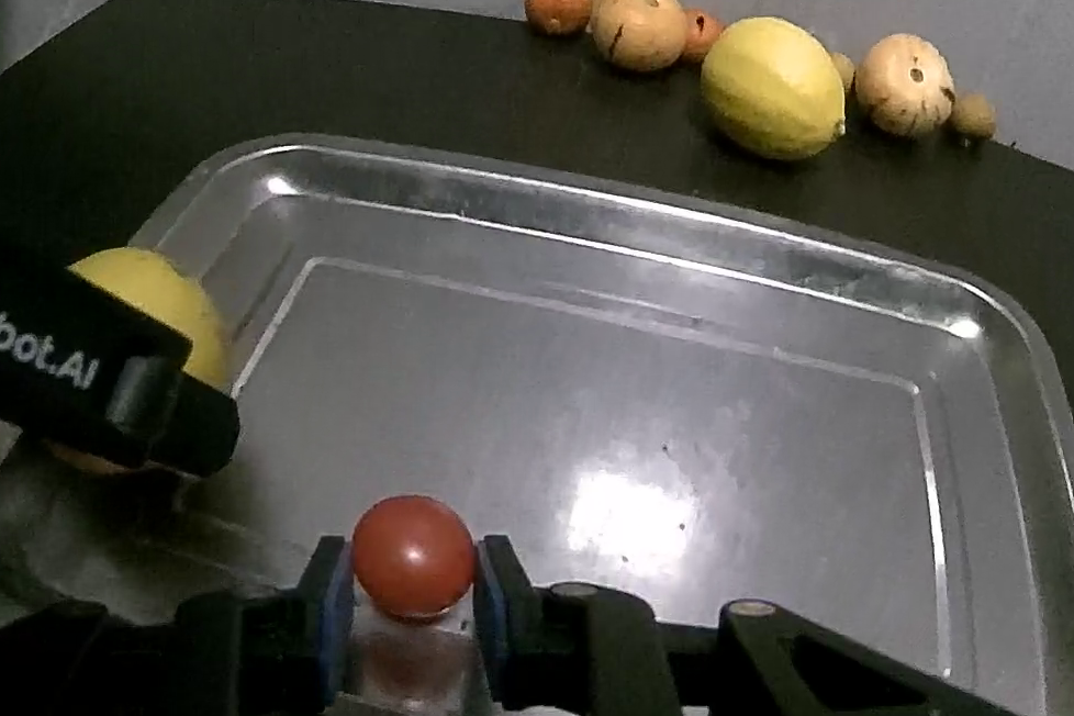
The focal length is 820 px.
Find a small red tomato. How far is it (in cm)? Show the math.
Pixel: (414, 557)
Endpoints: (413, 495), (413, 619)
Apparent size = 619 − 495 = 124 px
Actual size ≈ 2.4 cm
Distance = focal length × actual size ÷ apparent size = 820 × 2.4 ÷ 124 = 15.9 cm
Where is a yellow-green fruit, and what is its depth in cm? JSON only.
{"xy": [768, 86], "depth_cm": 28.5}
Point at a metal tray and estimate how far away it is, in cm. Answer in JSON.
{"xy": [689, 403], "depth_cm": 23.2}
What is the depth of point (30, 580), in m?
0.183
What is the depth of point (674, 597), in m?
0.191
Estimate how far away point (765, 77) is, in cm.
28.5
